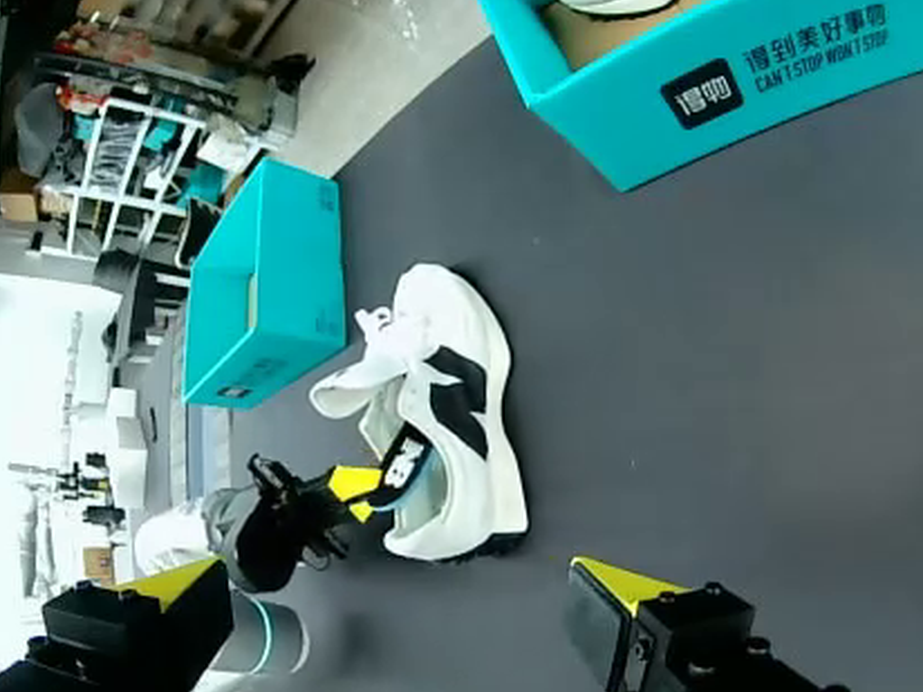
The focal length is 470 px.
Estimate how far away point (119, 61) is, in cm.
212.8
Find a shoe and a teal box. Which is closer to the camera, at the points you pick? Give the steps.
Shoe: at (426, 381), depth ≈ 39.5 cm
Teal box: at (267, 278), depth ≈ 58.6 cm
Comparison: 39.5 < 58.6
Closer to the camera: shoe
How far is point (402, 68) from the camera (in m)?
2.008
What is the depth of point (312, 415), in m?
0.708
